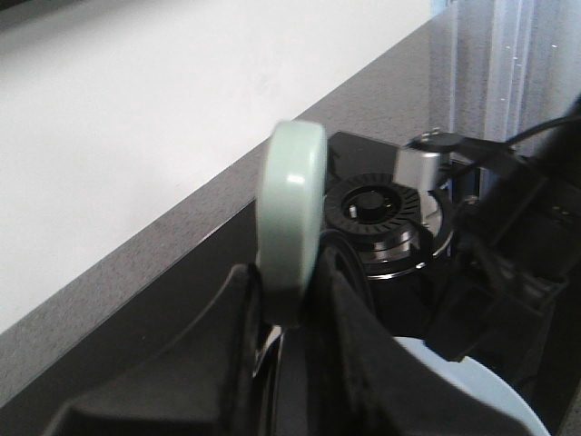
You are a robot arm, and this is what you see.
Between the surface at <92, 214> and the surface at <389, 46>, how far is it, in meters? Leave out the unit. -> 0.678
Please tell me the depth of the surface at <389, 46> as seen from the camera. Give it in meters. Leave out the unit. -> 0.933
Work out how far the surface at <94, 314> is from the surface at <332, 335>. Give it in meters. Leave out the unit. -> 0.492
Work out how far the surface at <332, 335> is from the camera's viewpoint. Give it in meters. Leave out the unit. -> 0.093
Is the surface at <118, 25> at less than 0.35 m from the camera? (Y/N) -> N.
The surface at <17, 236> farther than the surface at <362, 309> by, in meters? Leave out the unit. -> 0.399
